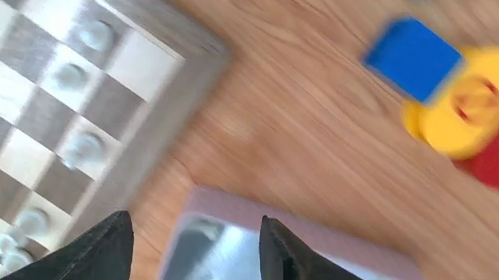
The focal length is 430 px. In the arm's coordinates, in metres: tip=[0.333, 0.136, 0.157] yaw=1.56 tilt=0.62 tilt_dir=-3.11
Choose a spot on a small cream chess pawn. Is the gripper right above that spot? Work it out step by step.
Small cream chess pawn: pixel (95, 34)
Spot straight below the gripper: (213, 142)
Gap right in the image ≈ -0.065 m
Gap up in the image ≈ 0.068 m
Image right, in the arm's axes = (cos(yaw), sin(yaw)) = (cos(1.56), sin(1.56)) = (0.011, 1.000)
Image up, in the arm's axes = (-sin(yaw), cos(yaw)) = (-1.000, 0.011)
Move = gap right × image right + gap up × image up = -0.065 × (0.011, 1.000) + 0.068 × (-1.000, 0.011) = (-0.069, -0.064) m
New position = tip + move = (0.333, 0.136) + (-0.069, -0.064) = (0.264, 0.072) m
Length of the move = √((-0.069)² + (-0.064)²) = 0.094 m
Lined up (within 0.02 m)? 0.094 ≥ 0.02, so no
